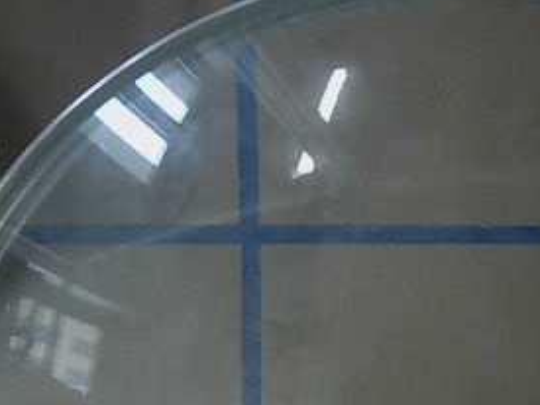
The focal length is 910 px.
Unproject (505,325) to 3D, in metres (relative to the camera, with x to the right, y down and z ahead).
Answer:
(0.117, 0.061, 0.439)

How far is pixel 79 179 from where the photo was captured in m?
0.204

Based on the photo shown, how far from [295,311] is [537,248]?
12.4 cm

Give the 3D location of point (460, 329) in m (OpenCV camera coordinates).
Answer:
(0.092, 0.061, 0.430)

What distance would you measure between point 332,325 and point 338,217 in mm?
64

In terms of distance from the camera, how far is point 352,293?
430 millimetres

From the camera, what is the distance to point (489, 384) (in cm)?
43.2

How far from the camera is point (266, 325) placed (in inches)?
16.95

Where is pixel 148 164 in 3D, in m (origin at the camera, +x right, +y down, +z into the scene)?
(-0.027, -0.008, 0.213)

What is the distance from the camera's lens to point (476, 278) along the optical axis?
0.434 metres

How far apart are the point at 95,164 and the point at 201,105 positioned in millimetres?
27

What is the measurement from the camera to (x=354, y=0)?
0.191 m

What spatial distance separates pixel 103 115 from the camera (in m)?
0.199

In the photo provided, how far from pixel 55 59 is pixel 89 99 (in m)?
0.283

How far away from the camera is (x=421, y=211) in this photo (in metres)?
0.416

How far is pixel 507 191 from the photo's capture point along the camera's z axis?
40.7 centimetres
